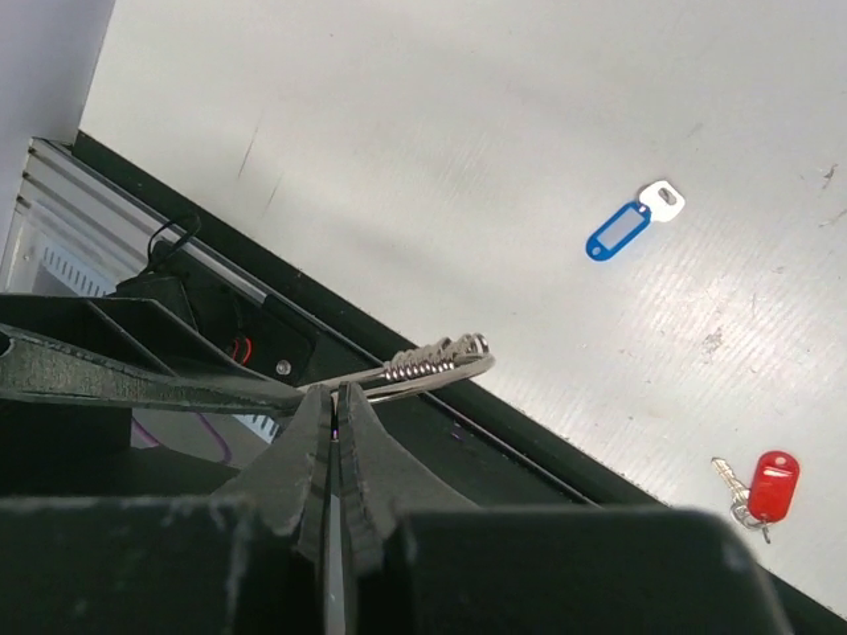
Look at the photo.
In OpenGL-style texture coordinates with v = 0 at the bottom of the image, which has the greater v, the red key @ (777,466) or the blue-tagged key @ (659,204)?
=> The blue-tagged key.
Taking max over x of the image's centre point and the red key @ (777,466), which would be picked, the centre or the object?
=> The object.
